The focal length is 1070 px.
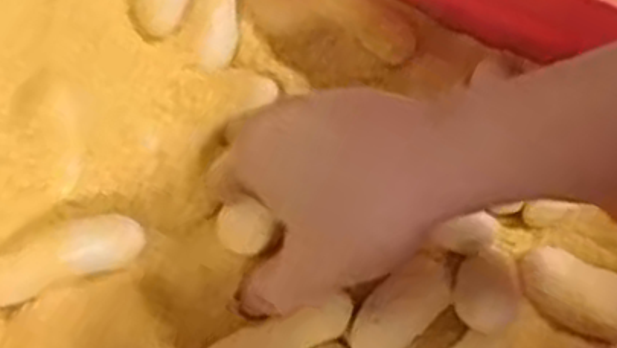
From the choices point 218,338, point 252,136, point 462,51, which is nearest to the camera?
point 252,136

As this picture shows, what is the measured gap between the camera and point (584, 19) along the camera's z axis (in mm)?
495

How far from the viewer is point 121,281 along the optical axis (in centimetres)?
50.1

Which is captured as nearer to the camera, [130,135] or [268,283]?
[268,283]

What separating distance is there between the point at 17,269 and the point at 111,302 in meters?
0.046

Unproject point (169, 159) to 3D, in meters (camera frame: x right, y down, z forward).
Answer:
(-0.068, -0.007, 0.528)

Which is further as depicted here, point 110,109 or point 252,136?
point 110,109

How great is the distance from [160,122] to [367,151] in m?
0.136

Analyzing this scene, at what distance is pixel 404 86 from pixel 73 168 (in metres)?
0.175

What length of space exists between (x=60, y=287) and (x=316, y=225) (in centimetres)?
12.5

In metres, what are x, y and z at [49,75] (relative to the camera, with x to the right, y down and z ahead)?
(-0.122, -0.046, 0.507)

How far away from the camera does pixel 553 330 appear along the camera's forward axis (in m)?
0.511

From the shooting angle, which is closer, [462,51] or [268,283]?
[268,283]

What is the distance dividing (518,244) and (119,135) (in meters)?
0.202

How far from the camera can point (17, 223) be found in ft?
1.583

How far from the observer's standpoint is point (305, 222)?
1.491 feet

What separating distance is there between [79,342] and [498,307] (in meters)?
0.190

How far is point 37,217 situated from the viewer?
48.7 cm

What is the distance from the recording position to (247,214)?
1.635 feet

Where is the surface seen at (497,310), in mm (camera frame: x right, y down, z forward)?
(83, 60, 471)

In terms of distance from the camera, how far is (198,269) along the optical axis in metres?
0.512

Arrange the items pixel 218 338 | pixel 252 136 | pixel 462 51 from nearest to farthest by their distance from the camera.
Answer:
1. pixel 252 136
2. pixel 218 338
3. pixel 462 51

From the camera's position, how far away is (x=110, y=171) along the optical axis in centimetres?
51.1
